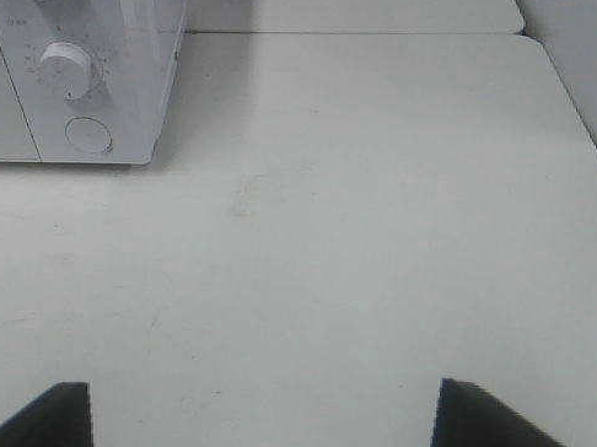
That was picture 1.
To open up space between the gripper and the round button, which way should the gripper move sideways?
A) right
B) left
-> A
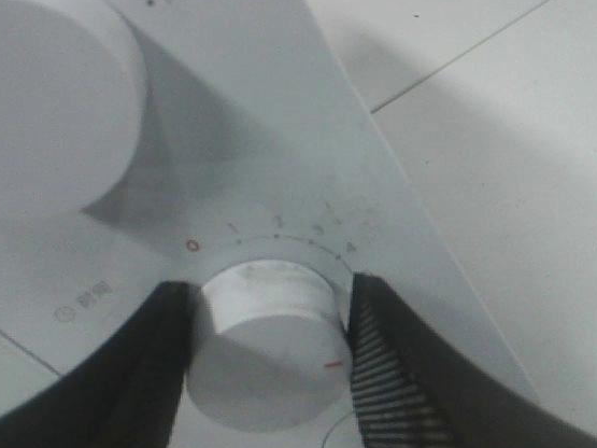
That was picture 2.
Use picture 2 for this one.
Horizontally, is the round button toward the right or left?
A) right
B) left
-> B
